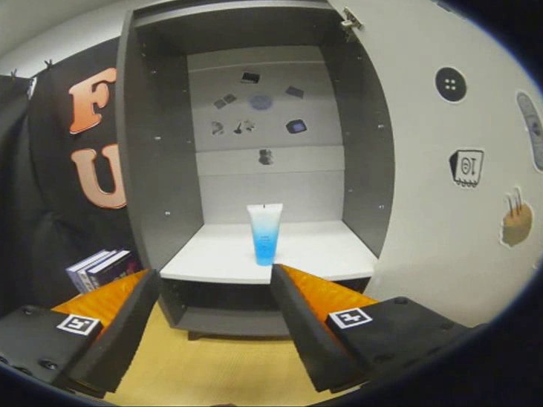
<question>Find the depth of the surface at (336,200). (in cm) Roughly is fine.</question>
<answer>60cm or so.</answer>
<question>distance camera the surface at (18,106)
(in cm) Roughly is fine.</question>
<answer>Roughly 57cm from the viewpoint.</answer>
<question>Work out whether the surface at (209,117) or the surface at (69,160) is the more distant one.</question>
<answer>It's the surface at (69,160).</answer>
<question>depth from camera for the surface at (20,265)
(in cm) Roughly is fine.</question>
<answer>About 63cm from the camera.</answer>
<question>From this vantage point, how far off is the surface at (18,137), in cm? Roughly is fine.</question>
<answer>The camera is 61cm from the surface at (18,137).</answer>
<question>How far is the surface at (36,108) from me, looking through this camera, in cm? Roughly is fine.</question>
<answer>The camera is 62cm from the surface at (36,108).</answer>
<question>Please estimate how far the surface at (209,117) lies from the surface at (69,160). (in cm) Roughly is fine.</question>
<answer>roughly 66cm</answer>
